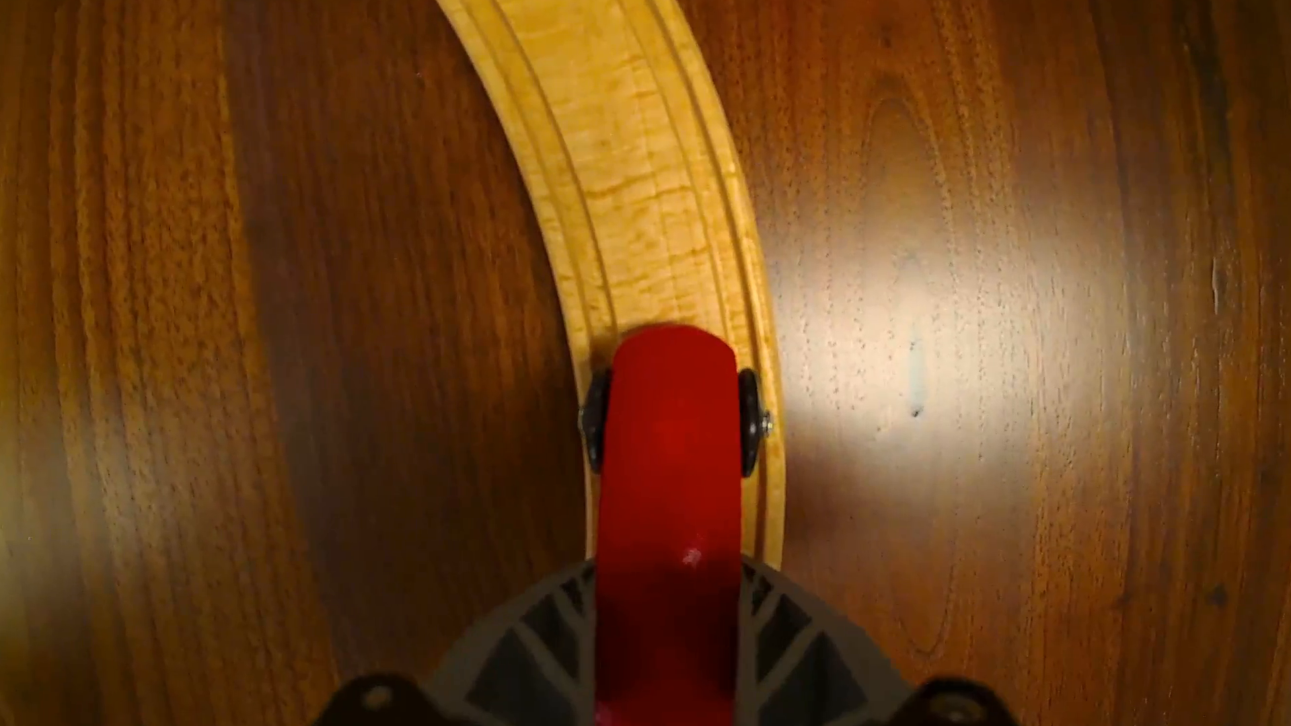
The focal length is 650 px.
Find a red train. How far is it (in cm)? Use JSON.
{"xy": [667, 459], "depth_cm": 10.6}
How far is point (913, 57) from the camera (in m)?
0.129
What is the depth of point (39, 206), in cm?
13.6
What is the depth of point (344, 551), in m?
0.146
